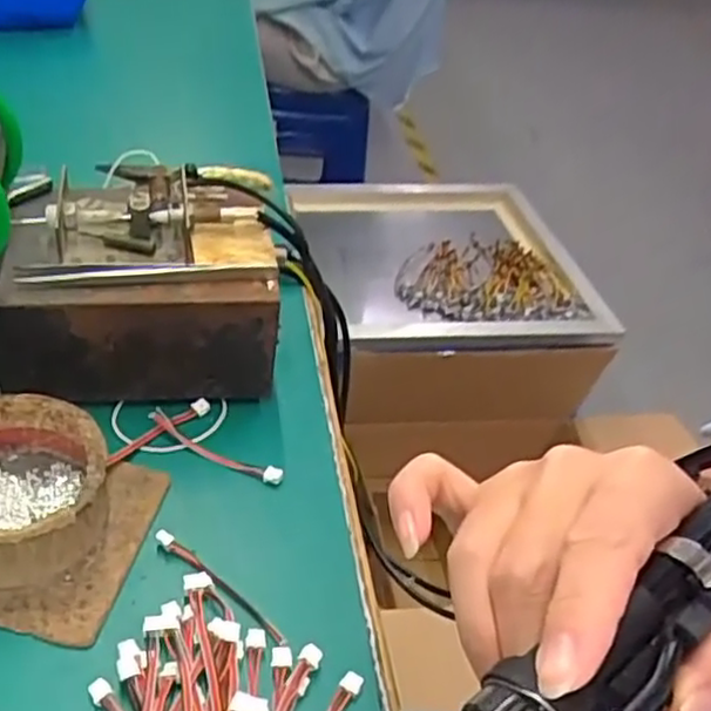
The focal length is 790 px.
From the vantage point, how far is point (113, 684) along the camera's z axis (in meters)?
0.28

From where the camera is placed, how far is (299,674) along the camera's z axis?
30.0cm

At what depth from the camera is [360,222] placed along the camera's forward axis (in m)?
1.40

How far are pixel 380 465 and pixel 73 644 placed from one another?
3.029 ft

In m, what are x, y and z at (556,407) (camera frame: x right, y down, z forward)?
(0.290, 0.083, 1.238)

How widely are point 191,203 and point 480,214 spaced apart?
108.8 cm

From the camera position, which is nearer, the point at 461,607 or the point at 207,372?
the point at 461,607

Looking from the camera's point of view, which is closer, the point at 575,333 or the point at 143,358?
the point at 143,358

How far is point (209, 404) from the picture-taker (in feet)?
1.36

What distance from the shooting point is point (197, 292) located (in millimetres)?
381

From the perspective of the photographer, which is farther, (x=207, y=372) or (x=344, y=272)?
(x=344, y=272)

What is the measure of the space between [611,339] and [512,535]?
3.318ft

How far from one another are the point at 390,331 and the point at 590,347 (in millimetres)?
284

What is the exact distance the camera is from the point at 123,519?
13.61 inches

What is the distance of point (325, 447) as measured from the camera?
44.6cm

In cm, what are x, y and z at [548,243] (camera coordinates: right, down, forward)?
(30.5, -17.7, 140.5)

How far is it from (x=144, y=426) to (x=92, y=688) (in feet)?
0.51

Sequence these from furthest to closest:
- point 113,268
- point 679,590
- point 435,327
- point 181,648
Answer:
point 435,327
point 113,268
point 181,648
point 679,590

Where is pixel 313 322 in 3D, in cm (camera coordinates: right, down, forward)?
(-2.8, -2.0, 49.4)

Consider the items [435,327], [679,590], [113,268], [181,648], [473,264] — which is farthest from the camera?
[473,264]

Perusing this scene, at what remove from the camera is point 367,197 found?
4.634 feet

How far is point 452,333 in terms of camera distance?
114.0cm

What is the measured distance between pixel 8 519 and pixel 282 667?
0.14 m
